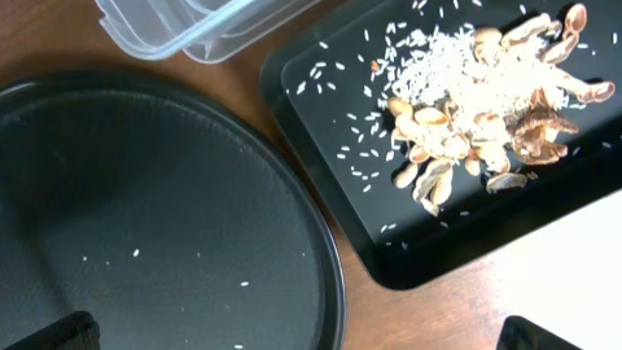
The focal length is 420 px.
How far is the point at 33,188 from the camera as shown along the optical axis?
32.3 cm

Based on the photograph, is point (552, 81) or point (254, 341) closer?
point (552, 81)

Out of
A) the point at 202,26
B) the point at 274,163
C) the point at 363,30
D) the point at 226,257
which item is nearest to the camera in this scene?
the point at 202,26

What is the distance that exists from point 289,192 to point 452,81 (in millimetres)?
139

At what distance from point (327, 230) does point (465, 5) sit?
0.591 feet

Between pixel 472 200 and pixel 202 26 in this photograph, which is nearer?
pixel 202 26

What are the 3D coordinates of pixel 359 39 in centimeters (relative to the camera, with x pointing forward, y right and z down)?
(28.8, 3.3, -9.2)

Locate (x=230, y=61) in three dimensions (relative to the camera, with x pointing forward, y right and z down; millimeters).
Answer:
(295, -57, -80)

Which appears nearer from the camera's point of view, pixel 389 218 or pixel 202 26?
pixel 202 26

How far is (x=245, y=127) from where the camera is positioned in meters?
0.303

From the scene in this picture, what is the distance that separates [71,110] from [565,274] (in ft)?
1.304

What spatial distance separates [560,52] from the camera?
28.4 cm

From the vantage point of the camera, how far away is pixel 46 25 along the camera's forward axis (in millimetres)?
295

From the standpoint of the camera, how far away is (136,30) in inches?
8.01

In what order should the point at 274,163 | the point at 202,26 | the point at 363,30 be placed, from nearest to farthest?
the point at 202,26 → the point at 363,30 → the point at 274,163

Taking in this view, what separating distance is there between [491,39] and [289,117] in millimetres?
145

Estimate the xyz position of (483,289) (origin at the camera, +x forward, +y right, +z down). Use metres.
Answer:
(0.337, 0.137, 0.091)

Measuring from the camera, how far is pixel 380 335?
0.351 m

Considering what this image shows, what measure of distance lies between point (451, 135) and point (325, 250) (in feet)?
0.406

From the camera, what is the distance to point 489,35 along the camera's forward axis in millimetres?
283

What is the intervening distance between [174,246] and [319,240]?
0.116 m

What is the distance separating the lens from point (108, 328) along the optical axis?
353 millimetres

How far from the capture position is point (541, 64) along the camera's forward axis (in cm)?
28.6
